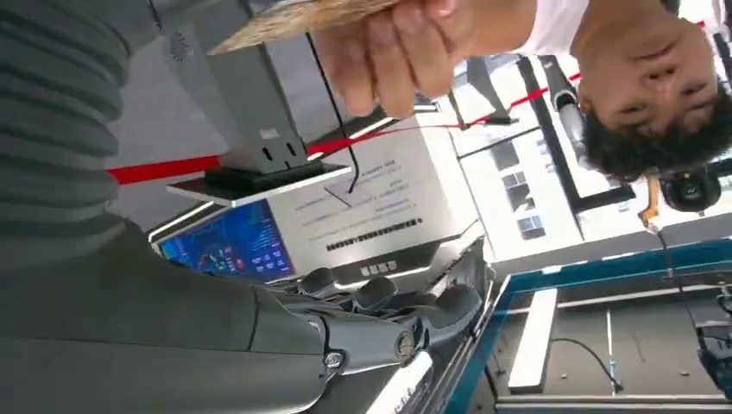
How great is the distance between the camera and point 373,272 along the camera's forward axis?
509.7cm

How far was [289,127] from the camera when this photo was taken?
120.0 centimetres

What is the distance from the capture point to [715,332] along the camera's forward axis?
5.035 ft
